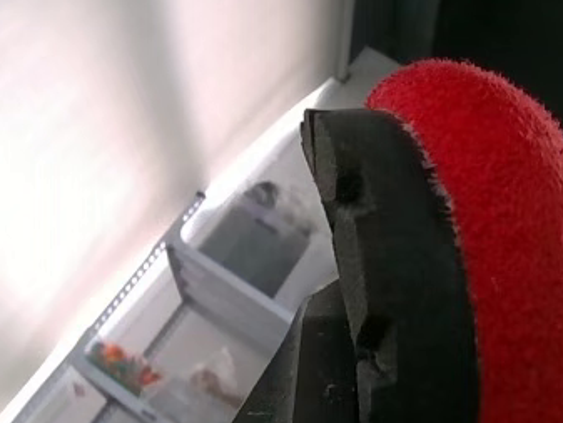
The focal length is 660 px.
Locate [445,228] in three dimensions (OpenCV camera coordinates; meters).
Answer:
(0.016, 0.002, 0.061)

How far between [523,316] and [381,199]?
1.7cm

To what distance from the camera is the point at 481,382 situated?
5.7 cm

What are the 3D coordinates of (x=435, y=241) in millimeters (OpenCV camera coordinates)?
(14, 3, 61)

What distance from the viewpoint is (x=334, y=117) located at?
72 mm

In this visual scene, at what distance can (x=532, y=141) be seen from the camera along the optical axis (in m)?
0.062

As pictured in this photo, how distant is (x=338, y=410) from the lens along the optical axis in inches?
2.54

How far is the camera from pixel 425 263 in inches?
2.36

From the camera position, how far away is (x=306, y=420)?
2.53 inches

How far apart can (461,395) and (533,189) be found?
2.0 centimetres

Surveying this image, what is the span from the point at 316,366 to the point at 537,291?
0.026m

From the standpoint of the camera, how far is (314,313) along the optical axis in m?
0.080

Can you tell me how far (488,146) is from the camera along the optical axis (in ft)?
0.205

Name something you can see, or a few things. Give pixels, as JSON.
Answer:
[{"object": "shelf", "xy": [179, 346]}]
